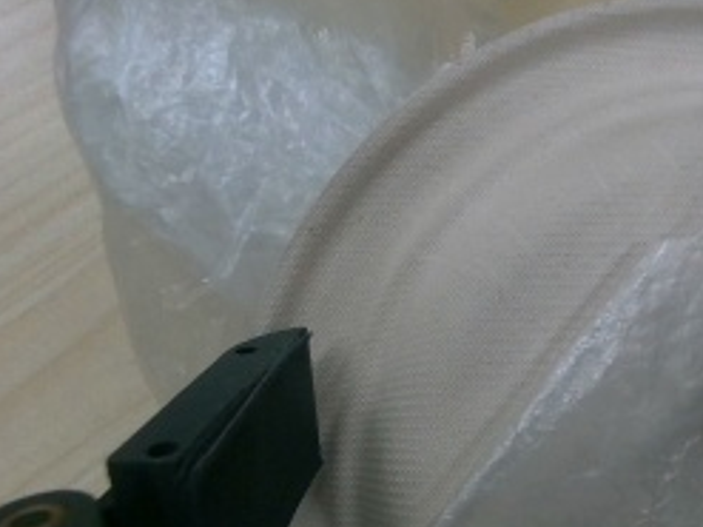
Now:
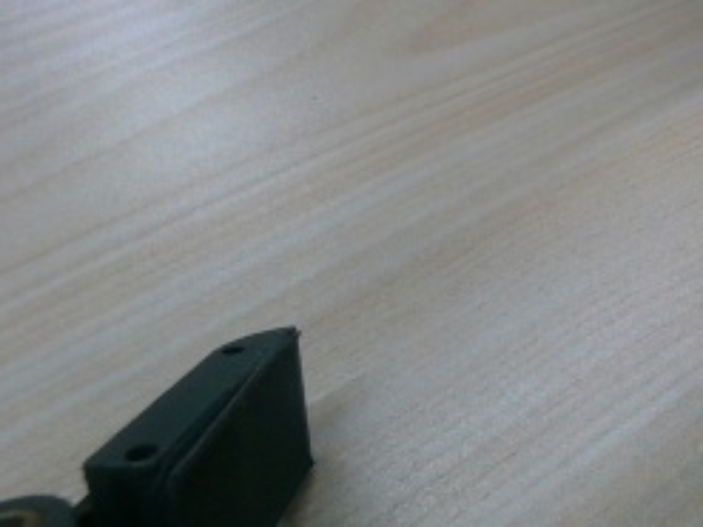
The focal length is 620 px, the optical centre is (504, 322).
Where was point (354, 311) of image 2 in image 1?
out of view
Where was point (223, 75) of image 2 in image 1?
[43, 335]
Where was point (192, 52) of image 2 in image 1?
[6, 312]
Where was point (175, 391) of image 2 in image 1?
on the gripper
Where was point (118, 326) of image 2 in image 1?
out of view
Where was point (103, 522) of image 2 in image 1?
on the gripper
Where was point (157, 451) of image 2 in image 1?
on the gripper
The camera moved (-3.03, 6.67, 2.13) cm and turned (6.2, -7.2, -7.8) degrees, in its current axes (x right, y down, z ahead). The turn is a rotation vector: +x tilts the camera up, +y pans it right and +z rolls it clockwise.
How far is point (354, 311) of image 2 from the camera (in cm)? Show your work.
Same point in image 1: out of view, so can't triangulate
Depth by eye ≈ 12.1 cm
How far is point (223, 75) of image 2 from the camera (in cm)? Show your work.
Same point in image 1: (43, 335)
Lens distortion: small
With the camera's turn undone = (43, 335) rotated by (-6.2, 7.2, 7.8) degrees = (151, 346)
Disparity in y = 346 - 75 = 271 px
Pixels from centre = 346 - 322 = 24 px
Depth = (focal length × move down - pixels from centre × move ahead) / disparity = (620 × 6.67 - 24 × 2.13) / 271 = (4135.4 - 51.12) / 271 = 4084.28 / 271 = 15.1 cm
